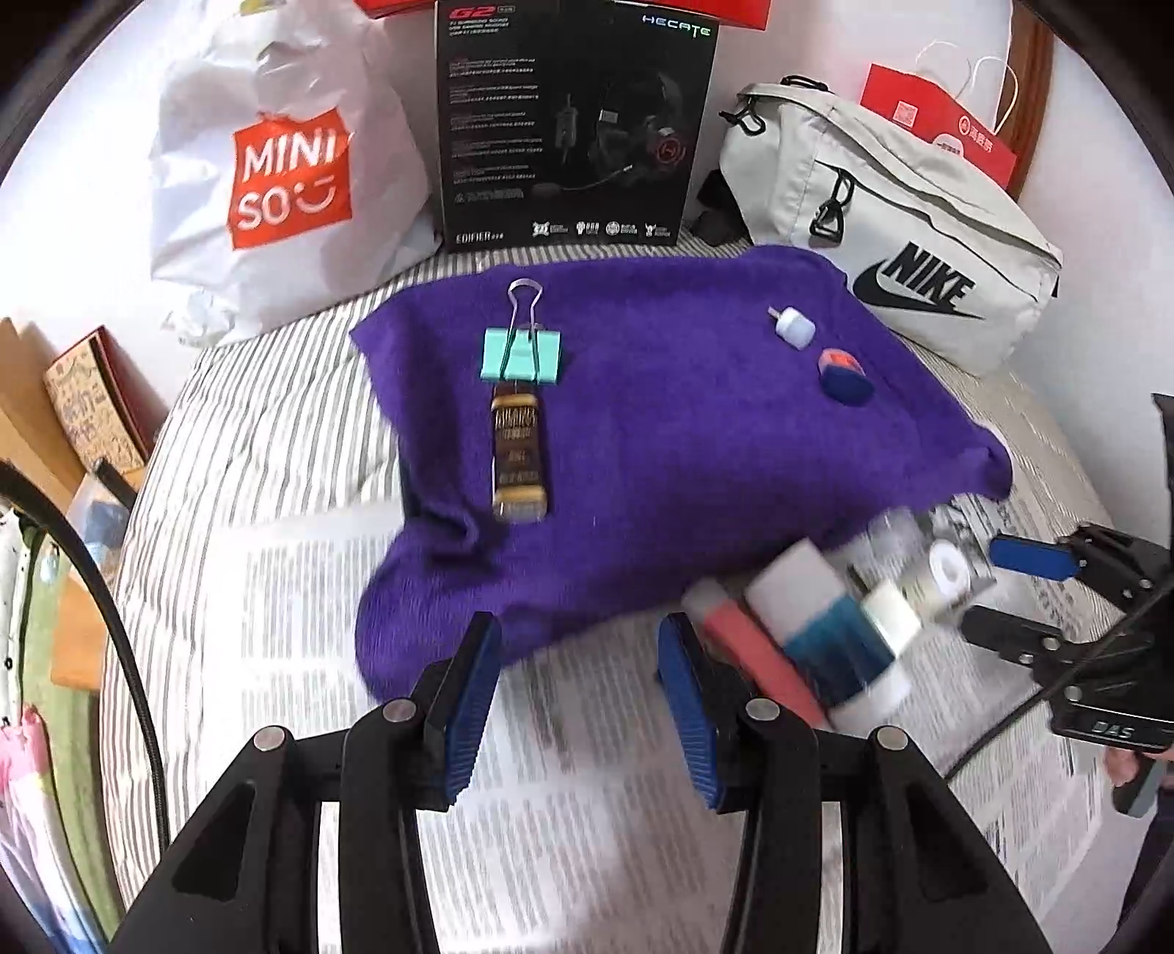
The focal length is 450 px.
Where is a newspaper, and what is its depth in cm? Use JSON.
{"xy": [580, 839], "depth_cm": 12.5}
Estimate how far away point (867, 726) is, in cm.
12.7
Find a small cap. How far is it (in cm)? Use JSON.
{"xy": [792, 326], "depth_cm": 26.5}
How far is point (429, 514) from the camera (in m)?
0.163
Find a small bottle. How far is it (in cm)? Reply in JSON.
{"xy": [519, 478], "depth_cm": 19.0}
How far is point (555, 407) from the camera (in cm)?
22.7
